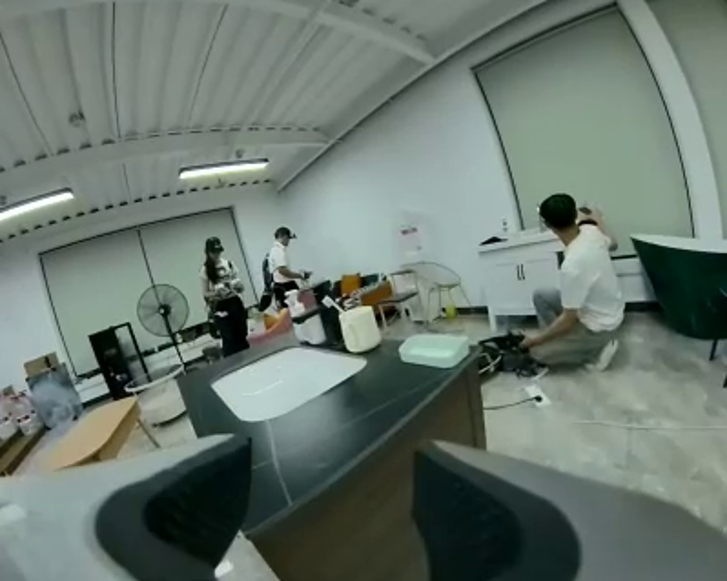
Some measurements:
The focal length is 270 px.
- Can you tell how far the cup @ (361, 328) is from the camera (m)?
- 0.611 meters
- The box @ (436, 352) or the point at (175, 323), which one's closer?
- the box @ (436, 352)
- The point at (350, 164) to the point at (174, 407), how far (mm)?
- 3754 millimeters
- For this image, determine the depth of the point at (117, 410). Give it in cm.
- 134.9 centimeters
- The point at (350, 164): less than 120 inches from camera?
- no
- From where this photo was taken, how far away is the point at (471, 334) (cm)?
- 249.6 centimeters
